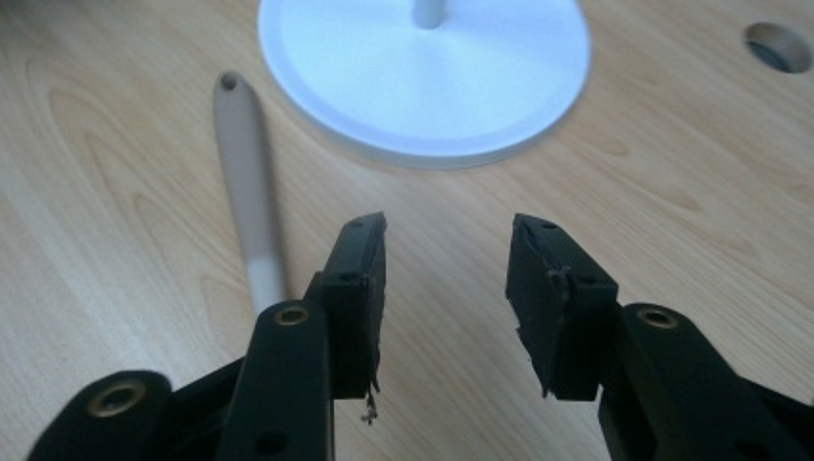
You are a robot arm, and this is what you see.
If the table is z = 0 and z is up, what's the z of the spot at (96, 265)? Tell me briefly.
Its height is 0.0 in.
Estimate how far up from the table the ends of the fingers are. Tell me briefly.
The tips are 3.6 in up.
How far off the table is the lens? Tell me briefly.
It's 7.7 in up.
